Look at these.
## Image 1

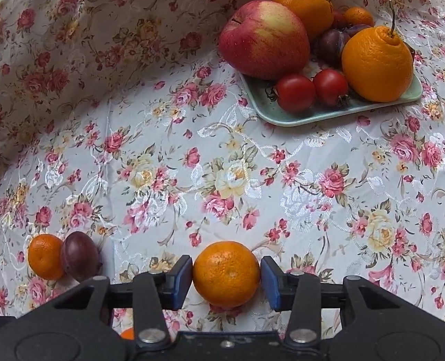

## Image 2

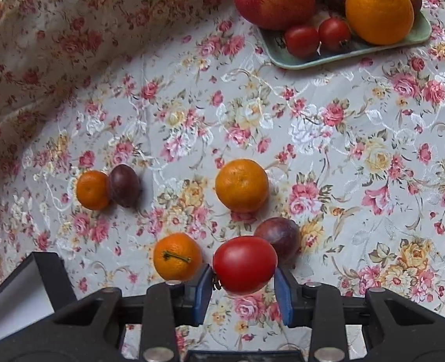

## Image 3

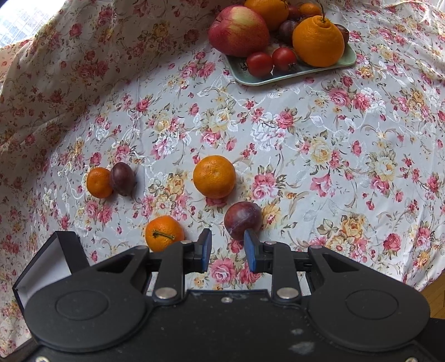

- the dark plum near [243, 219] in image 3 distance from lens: 179mm
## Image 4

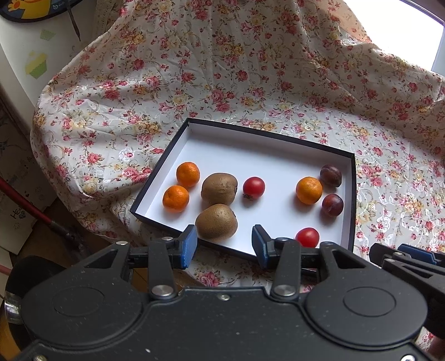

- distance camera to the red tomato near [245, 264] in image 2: 119mm
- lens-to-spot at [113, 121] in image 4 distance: 342mm
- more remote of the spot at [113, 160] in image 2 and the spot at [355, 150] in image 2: The spot at [113, 160] in image 2
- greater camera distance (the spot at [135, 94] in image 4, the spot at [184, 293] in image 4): The spot at [135, 94] in image 4
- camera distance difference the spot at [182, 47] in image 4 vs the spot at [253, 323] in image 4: 314mm
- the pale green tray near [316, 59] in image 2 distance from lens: 252mm
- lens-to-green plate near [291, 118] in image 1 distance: 201mm
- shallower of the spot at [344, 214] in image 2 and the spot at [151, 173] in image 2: The spot at [344, 214] in image 2
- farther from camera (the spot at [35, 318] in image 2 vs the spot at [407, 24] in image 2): The spot at [35, 318] in image 2
